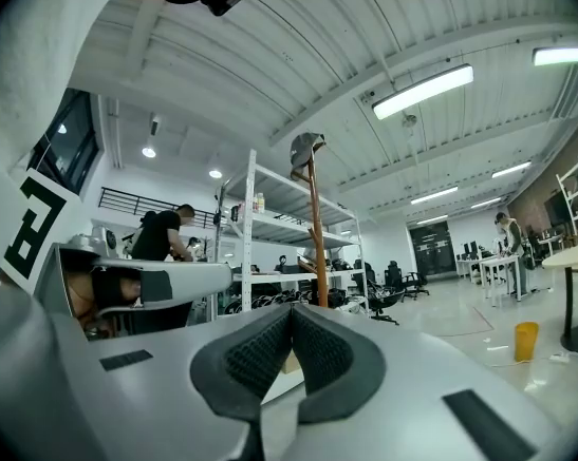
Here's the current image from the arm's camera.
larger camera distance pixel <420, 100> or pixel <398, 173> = pixel <398, 173>
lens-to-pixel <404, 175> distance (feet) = 9
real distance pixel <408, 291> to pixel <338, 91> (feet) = 17
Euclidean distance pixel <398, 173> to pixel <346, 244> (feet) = 7
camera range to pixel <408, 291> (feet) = 13
